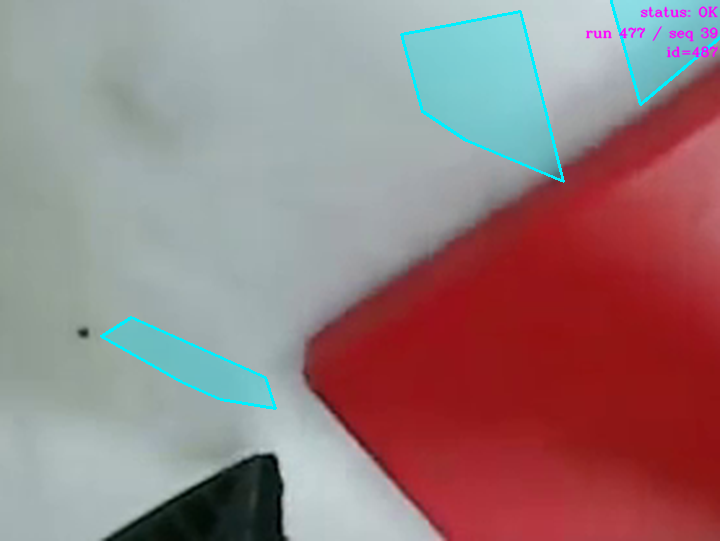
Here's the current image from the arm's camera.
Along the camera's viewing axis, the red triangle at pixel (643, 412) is 4.7 inches out.
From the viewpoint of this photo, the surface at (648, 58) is 4.2 inches away.
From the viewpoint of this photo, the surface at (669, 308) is 4.4 inches away.
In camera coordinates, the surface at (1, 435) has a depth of 5.0 inches.
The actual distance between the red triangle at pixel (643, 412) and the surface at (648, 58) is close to 1.4 inches.
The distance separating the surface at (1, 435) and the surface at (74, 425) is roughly 0.3 inches.
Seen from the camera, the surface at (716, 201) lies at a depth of 4.2 inches.
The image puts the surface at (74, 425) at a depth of 5.0 inches.
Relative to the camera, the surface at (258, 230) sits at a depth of 4.6 inches.
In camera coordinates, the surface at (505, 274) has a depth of 4.4 inches.
